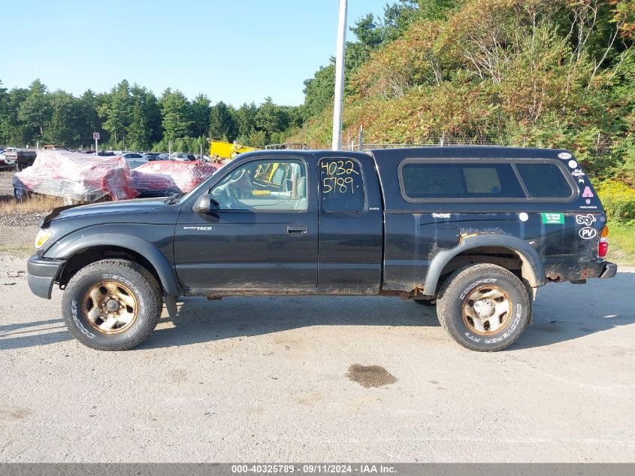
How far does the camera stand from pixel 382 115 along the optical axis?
64.9ft

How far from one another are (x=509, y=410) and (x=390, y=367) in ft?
3.61

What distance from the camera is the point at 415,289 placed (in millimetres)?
5137

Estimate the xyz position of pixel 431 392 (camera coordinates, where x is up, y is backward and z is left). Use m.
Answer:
(-1.24, -4.12, -0.92)

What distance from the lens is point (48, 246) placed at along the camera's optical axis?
15.9 ft

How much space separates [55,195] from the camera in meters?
14.7

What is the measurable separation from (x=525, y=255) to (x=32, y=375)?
453cm

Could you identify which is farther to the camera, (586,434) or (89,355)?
(89,355)

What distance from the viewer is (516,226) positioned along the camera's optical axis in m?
4.95

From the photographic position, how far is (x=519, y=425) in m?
3.62

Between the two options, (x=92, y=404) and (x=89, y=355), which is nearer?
(x=92, y=404)

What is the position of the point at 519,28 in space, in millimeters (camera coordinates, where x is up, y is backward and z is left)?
(7815, -19172, -7562)

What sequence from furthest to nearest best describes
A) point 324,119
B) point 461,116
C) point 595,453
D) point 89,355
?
point 324,119
point 461,116
point 89,355
point 595,453

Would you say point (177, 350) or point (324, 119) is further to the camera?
point (324, 119)

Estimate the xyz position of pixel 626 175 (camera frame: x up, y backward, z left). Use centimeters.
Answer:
(191, -1570, -946)

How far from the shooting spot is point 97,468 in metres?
3.03

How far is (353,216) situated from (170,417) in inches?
94.5

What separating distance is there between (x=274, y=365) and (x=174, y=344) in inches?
44.2

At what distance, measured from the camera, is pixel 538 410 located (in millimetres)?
3861

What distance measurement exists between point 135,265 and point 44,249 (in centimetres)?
86

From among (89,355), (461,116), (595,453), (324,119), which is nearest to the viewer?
(595,453)

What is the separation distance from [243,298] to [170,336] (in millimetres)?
1553

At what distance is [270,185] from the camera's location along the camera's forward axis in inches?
200
